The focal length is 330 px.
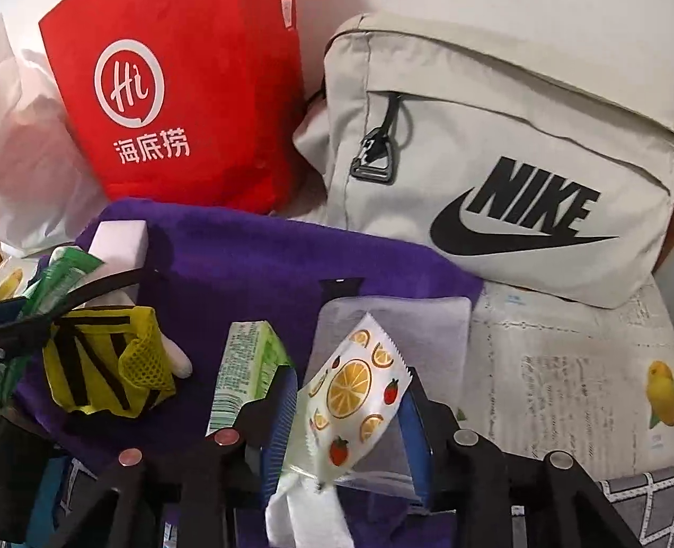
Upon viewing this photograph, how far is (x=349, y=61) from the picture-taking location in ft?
0.654

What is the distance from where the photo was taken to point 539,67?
6.10 inches

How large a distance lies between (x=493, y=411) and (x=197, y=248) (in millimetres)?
263

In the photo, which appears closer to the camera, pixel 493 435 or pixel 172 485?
pixel 172 485

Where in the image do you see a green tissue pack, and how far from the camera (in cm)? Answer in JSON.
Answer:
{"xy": [248, 361], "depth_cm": 14.2}

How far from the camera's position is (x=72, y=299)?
0.173 metres

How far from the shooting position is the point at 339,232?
0.233 metres

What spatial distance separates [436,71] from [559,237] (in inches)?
5.45

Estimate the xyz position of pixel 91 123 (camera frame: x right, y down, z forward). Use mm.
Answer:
(-243, -152, 229)

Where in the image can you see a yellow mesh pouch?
[100, 361]

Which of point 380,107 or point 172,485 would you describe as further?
point 380,107

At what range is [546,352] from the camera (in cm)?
19.4

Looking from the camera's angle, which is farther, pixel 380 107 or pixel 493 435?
pixel 380 107

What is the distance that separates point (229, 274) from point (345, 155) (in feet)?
0.421

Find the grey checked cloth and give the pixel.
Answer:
(667, 503)

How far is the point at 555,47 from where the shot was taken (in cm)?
16.0

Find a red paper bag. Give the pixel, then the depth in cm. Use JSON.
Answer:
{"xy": [179, 74], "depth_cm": 19.0}

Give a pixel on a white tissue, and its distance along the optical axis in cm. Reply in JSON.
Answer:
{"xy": [313, 520], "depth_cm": 11.1}

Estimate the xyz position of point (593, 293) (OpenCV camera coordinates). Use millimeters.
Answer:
(209, 13, 205)

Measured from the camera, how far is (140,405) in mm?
163

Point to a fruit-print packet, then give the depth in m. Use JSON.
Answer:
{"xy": [350, 398], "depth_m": 0.115}

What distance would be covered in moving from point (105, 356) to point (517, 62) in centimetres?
32.6

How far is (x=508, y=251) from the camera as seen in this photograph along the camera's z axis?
20.3 centimetres
